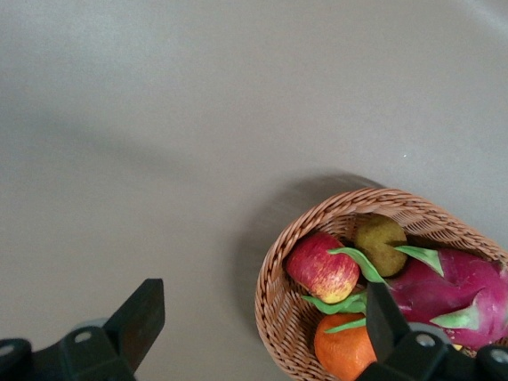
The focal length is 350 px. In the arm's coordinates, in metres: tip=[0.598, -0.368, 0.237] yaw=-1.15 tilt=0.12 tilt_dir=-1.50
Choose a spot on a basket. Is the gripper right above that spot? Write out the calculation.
Basket: pixel (287, 320)
Going straight down, the gripper lands at: (255, 198)
Offset right in the picture ≈ 0.032 m
Offset up in the picture ≈ -0.135 m
Picture right, in the arm's axes = (cos(yaw), sin(yaw)) = (cos(-1.15), sin(-1.15)) = (0.408, -0.913)
Picture up, in the arm's axes = (-sin(yaw), cos(yaw)) = (0.913, 0.408)
Move = offset right × picture right + offset up × picture up = 0.032 × (0.408, -0.913) + (-0.135) × (0.913, 0.408) = (-0.110, -0.084) m
Target = tip + move = (0.598, -0.368) + (-0.110, -0.084) = (0.488, -0.452) m
Distance to move = √((-0.110)² + (-0.084)²) = 0.138 m
Lined up (within 0.02 m)? 0.138 ≥ 0.02, so no
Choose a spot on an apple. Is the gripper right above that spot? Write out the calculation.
Apple: pixel (329, 276)
Going straight down, the gripper lands at: (255, 198)
Offset right in the picture ≈ 0.067 m
Offset up in the picture ≈ -0.061 m
Picture right, in the arm's axes = (cos(yaw), sin(yaw)) = (cos(-1.15), sin(-1.15)) = (0.408, -0.913)
Picture up, in the arm's axes = (-sin(yaw), cos(yaw)) = (0.913, 0.408)
Move = offset right × picture right + offset up × picture up = 0.067 × (0.408, -0.913) + (-0.061) × (0.913, 0.408) = (-0.028, -0.086) m
Target = tip + move = (0.598, -0.368) + (-0.028, -0.086) = (0.570, -0.454) m
Distance to move = √((-0.028)² + (-0.086)²) = 0.090 m
Lined up (within 0.02 m)? 0.090 ≥ 0.02, so no
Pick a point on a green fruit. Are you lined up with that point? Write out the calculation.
Green fruit: pixel (380, 234)
Going straight down, the gripper lands at: (255, 198)
Offset right in the picture ≈ 0.128 m
Offset up in the picture ≈ -0.031 m
Picture right, in the arm's axes = (cos(yaw), sin(yaw)) = (cos(-1.15), sin(-1.15)) = (0.408, -0.913)
Picture up, in the arm's axes = (-sin(yaw), cos(yaw)) = (0.913, 0.408)
Move = offset right × picture right + offset up × picture up = 0.128 × (0.408, -0.913) + (-0.031) × (0.913, 0.408) = (0.024, -0.130) m
Target = tip + move = (0.598, -0.368) + (0.024, -0.130) = (0.622, -0.498) m
Distance to move = √(0.024² + (-0.130)²) = 0.132 m
Lined up (within 0.02 m)? 0.132 ≥ 0.02, so no
